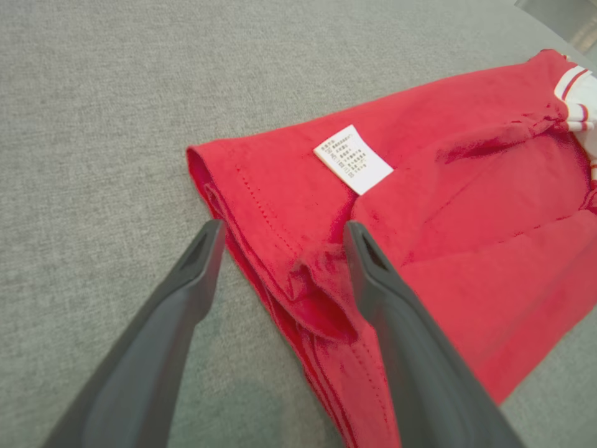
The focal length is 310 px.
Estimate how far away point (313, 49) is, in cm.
21.4
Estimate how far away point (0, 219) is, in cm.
11.0
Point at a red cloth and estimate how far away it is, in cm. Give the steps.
Position in the image: (467, 186)
Endpoints: (399, 92), (524, 377)
Apparent span = sqrt((524 - 399)**2 + (377 - 92)**2) = 311 px
Physical span ~ 17.6 cm
Distance from the camera = focal length * physical span / apparent span = 310 * 17.6 / 311 = 17.5 cm
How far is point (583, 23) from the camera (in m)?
2.126
